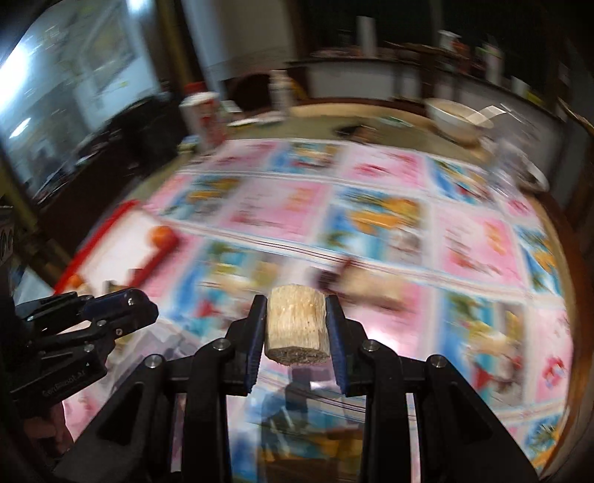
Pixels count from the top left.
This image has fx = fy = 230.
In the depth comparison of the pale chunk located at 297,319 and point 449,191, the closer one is the pale chunk located at 297,319.
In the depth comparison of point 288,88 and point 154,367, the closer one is point 154,367.
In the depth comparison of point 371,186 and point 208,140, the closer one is point 371,186.
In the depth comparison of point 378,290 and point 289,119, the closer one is point 378,290.
